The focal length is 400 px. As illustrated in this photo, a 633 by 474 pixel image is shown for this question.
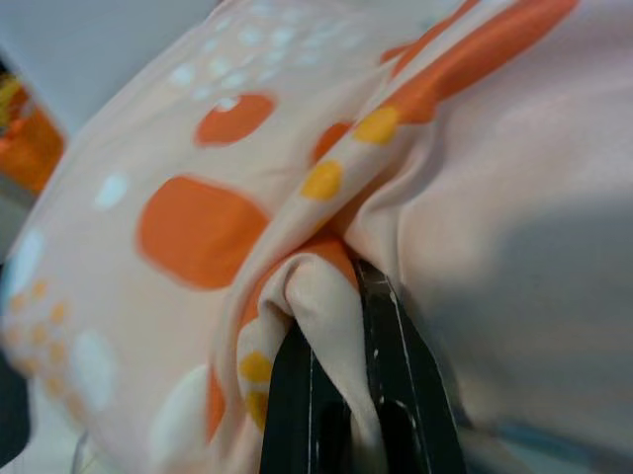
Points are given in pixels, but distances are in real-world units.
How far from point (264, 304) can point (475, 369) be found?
4.8 cm

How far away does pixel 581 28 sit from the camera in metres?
0.073

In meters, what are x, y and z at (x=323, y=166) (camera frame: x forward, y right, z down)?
(0.087, 0.001, -0.015)

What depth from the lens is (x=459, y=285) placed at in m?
0.088

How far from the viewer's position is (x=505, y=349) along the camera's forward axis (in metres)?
0.084

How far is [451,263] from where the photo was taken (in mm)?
90

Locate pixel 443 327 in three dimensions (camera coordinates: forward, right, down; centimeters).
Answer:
(9.0, 2.8, 2.1)

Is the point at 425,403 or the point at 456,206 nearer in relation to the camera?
the point at 425,403

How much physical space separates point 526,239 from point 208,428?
0.088 meters

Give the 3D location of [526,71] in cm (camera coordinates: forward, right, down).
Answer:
(7.9, 4.1, -3.2)

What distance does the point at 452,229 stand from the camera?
90 mm

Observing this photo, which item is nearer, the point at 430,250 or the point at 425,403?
the point at 425,403

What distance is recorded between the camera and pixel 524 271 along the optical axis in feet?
0.265

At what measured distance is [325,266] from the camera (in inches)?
3.14

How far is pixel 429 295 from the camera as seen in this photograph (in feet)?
0.299

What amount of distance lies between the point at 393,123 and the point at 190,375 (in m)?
0.084

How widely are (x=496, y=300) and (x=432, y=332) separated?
0.016 m

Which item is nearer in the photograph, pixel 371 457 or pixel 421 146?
pixel 371 457

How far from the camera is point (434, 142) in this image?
0.087m

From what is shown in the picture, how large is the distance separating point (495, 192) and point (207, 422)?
0.288 feet

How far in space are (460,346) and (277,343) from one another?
0.040 metres
